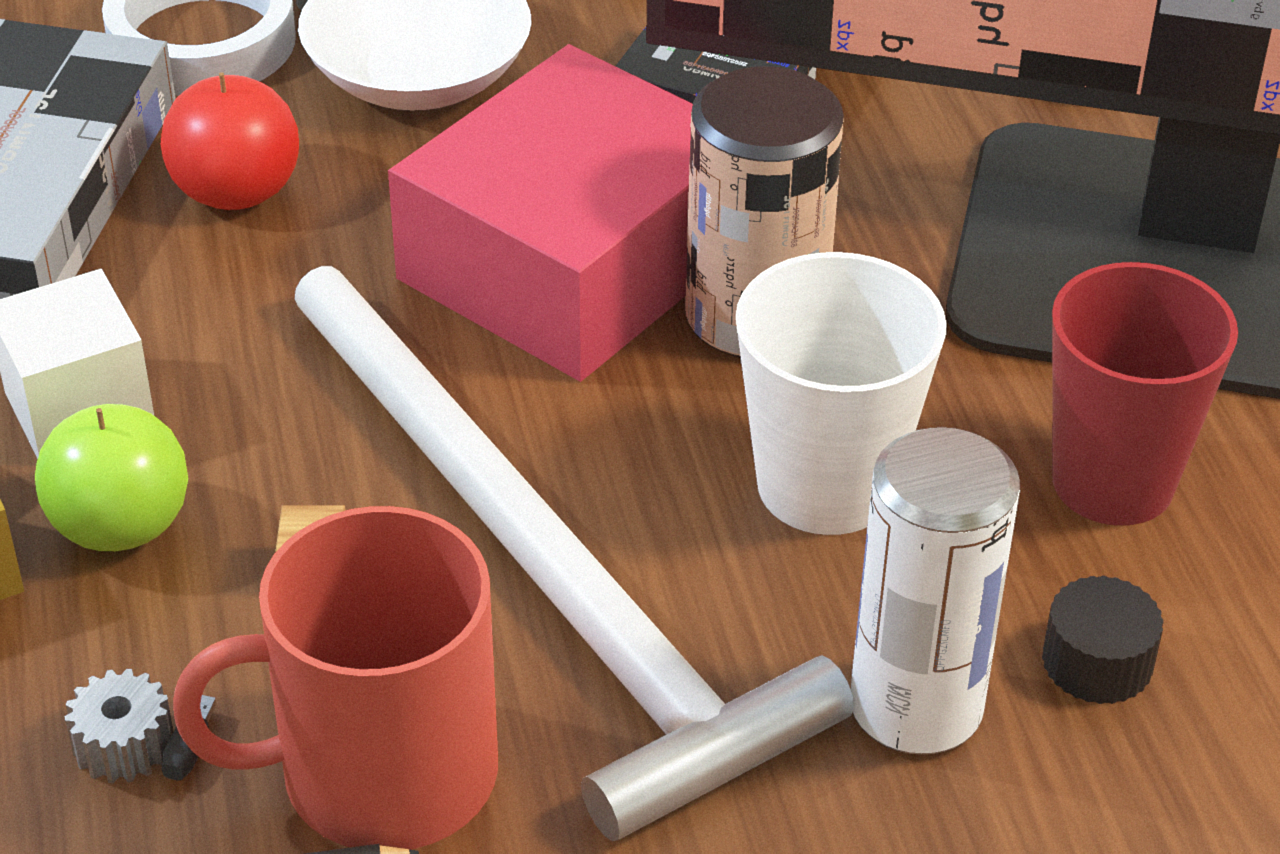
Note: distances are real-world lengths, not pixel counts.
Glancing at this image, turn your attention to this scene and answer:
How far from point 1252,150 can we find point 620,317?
0.986 feet

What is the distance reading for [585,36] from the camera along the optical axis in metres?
1.333

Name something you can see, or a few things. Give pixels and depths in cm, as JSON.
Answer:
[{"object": "can", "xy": [932, 588], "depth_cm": 91.5}, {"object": "cap", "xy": [1102, 639], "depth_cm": 99.4}]

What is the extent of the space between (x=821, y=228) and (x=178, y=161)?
31.3 cm

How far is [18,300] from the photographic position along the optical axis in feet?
3.595

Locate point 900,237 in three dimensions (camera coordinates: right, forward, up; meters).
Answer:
(0.126, 1.215, 0.092)

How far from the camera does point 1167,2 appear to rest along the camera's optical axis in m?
1.100

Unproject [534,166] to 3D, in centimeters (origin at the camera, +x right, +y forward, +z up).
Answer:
(-4.8, 114.6, 11.9)

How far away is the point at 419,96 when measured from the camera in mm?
1246

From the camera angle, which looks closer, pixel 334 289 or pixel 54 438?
pixel 54 438

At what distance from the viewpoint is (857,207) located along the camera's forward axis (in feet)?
4.040

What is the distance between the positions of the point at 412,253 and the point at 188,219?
12.6cm

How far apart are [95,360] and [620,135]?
0.863 feet

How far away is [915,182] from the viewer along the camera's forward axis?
4.088 ft

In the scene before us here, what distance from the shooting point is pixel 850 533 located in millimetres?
1072

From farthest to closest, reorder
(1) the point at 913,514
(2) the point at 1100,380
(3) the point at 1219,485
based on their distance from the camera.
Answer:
(3) the point at 1219,485
(2) the point at 1100,380
(1) the point at 913,514

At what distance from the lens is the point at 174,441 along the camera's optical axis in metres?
1.048

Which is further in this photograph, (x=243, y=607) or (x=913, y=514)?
(x=243, y=607)
